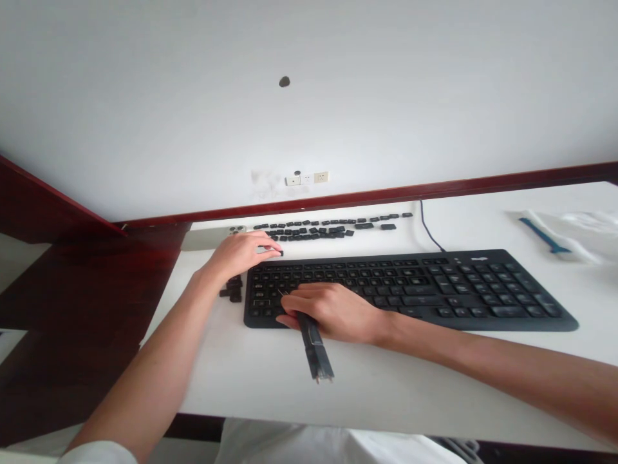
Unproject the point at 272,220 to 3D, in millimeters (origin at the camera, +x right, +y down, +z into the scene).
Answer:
(-91, -38, 485)

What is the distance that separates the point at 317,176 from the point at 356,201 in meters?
0.400

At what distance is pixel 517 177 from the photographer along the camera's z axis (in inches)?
60.21

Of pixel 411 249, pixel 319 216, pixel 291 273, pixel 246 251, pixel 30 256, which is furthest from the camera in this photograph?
pixel 30 256

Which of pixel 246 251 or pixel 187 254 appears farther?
pixel 187 254

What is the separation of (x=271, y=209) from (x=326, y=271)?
130.3cm

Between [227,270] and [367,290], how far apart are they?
224 mm

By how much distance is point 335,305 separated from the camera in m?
0.270

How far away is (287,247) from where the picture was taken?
421 millimetres

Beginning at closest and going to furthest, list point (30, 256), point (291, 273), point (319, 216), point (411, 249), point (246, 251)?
point (246, 251), point (291, 273), point (411, 249), point (319, 216), point (30, 256)

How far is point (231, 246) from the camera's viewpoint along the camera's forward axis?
312mm

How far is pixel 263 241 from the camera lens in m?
0.346

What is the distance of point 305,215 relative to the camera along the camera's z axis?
494 mm

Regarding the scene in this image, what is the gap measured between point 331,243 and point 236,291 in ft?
0.733

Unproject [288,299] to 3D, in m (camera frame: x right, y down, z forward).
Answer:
(-0.030, 0.124, 0.279)

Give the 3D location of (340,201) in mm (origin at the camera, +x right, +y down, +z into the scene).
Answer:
(214, -286, 1532)

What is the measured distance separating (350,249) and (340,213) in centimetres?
13.2

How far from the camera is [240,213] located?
1547mm

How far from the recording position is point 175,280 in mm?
374

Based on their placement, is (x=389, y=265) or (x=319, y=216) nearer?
(x=389, y=265)

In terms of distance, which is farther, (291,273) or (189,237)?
(189,237)

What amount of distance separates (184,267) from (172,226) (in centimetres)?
134.3

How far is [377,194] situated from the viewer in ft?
4.739
